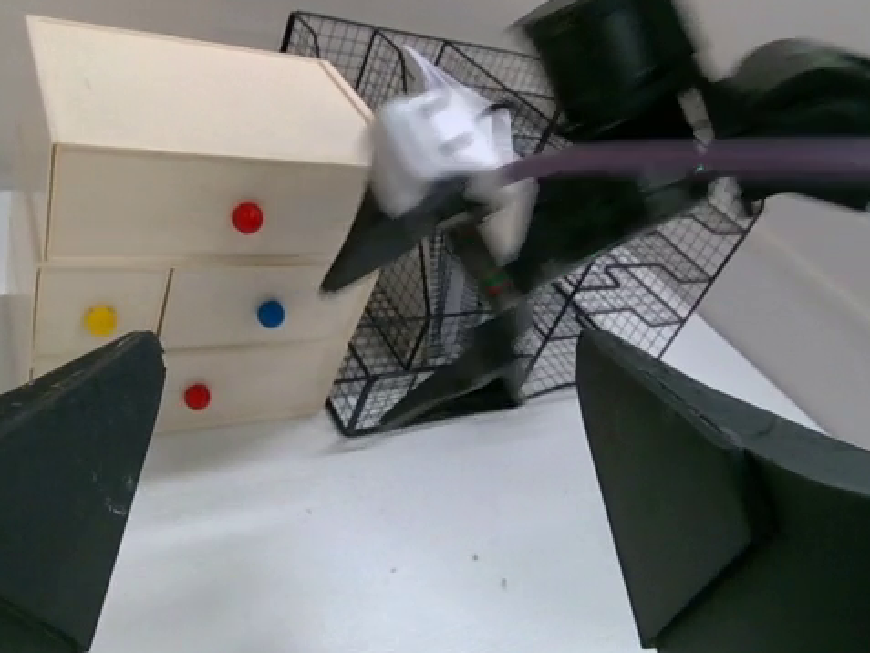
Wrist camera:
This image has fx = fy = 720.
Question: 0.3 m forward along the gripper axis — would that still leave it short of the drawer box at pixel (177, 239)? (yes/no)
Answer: No.

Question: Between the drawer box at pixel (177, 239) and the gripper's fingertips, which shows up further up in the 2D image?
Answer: The drawer box at pixel (177, 239).

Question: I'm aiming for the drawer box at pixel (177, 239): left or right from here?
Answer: Left.

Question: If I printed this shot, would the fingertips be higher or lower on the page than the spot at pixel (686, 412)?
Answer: Higher.

